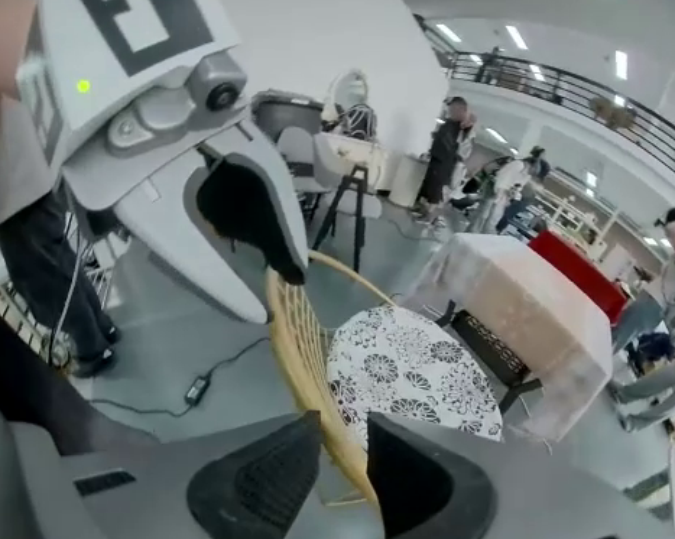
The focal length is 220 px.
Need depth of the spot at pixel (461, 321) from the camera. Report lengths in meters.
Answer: 0.82
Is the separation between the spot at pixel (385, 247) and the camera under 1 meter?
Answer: Nope
